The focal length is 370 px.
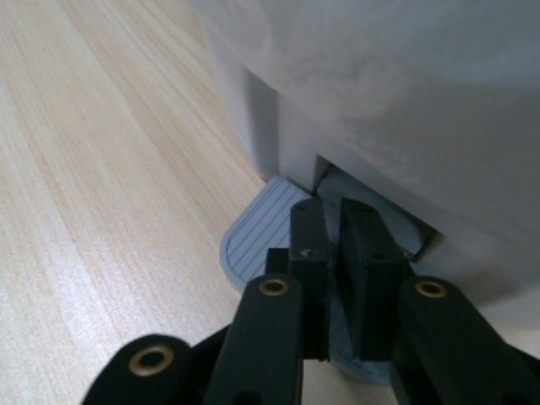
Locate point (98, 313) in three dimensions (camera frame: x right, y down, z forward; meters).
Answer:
(-0.053, 0.034, 0.117)

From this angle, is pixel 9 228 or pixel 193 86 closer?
pixel 9 228

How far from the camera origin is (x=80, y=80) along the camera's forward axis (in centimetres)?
15.9

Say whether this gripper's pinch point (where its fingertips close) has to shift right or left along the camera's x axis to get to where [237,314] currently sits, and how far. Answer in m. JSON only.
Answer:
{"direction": "left", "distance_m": 0.021}

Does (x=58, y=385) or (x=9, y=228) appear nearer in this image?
(x=58, y=385)

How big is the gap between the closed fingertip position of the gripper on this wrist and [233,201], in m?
0.037

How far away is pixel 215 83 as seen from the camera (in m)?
0.157

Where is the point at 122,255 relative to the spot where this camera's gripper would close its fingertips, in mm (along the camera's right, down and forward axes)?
(-65, 11, 13)

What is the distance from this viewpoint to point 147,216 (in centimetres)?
13.1

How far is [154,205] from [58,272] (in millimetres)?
37

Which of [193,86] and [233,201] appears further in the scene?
[193,86]

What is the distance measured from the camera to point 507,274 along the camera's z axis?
0.083 metres

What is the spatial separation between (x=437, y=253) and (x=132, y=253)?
95 mm

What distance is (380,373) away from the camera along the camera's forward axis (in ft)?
0.286

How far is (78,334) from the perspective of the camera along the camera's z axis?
0.114 m

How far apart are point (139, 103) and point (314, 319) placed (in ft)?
0.397

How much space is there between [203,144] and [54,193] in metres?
0.055

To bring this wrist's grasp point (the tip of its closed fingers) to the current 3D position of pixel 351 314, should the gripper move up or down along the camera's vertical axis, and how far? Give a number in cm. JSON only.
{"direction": "down", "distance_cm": 1.8}

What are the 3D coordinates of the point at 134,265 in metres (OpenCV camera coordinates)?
(-0.044, 0.021, 0.123)

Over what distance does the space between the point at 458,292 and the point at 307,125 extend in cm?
5.0

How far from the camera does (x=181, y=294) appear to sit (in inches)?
4.67

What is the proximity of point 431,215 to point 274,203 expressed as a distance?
4.1 centimetres

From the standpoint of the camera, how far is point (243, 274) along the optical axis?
0.096 m

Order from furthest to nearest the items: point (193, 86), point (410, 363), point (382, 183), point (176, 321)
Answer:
point (193, 86)
point (176, 321)
point (382, 183)
point (410, 363)

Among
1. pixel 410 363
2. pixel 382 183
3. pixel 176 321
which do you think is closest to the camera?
pixel 410 363

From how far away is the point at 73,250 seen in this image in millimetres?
126

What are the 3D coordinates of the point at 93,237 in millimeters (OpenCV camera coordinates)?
(-59, 12, 128)
